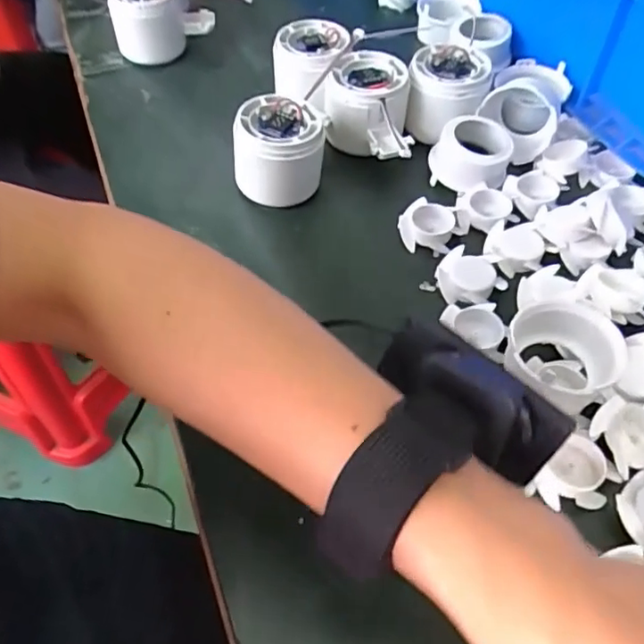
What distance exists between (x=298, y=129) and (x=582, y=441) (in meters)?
0.240

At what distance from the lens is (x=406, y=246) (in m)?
0.375

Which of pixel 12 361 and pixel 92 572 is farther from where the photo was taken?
pixel 12 361

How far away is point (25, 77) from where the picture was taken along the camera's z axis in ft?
2.731

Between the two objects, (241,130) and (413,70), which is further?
(413,70)

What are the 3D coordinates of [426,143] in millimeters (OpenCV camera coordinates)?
(76, -130, 427)

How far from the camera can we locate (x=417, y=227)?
0.372 m

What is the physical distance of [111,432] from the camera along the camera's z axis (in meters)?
1.074

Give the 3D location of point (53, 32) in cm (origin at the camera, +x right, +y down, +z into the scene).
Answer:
(-54.0, -58.0, 115.5)

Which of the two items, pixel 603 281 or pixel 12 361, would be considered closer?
pixel 603 281

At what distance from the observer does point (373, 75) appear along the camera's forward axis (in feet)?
1.344

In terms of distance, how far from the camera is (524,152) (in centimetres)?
42.0

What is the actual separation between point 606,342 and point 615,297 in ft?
0.123

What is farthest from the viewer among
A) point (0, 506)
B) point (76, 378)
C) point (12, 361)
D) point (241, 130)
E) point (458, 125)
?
point (76, 378)

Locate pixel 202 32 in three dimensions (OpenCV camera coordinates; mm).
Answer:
(-101, -245, 494)

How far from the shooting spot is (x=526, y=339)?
31.8cm

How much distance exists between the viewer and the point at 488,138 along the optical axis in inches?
16.62

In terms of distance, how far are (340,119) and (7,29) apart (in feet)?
3.563

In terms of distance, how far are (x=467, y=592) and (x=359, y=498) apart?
40 millimetres

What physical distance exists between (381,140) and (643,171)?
176 mm

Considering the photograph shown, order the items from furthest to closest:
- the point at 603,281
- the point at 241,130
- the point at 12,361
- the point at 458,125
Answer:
the point at 12,361, the point at 458,125, the point at 241,130, the point at 603,281

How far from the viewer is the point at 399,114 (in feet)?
1.338

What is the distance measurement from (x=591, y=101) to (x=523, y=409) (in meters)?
0.323
